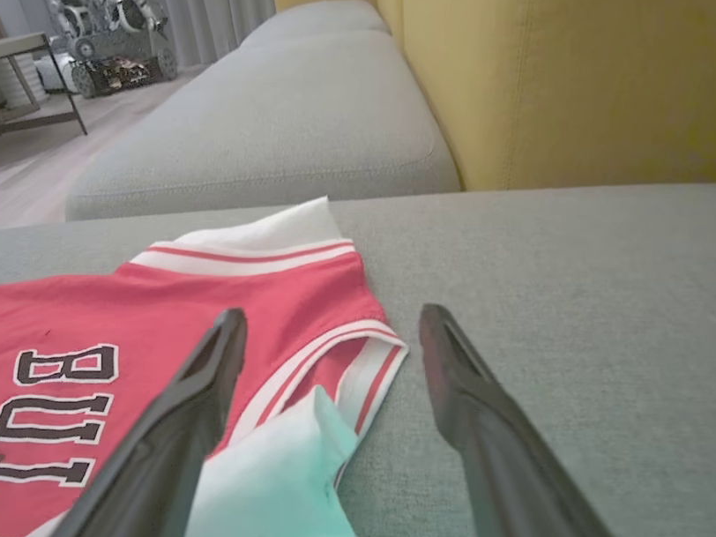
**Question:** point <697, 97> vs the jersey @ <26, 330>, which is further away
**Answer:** point <697, 97>

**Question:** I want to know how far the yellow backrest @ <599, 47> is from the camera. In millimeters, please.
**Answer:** 429

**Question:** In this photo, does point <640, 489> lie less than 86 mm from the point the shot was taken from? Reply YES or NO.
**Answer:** NO.

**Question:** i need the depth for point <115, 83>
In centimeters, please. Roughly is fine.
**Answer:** 290

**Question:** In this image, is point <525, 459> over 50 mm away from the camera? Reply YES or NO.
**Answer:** YES.

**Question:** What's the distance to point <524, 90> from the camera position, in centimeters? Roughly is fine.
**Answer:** 47

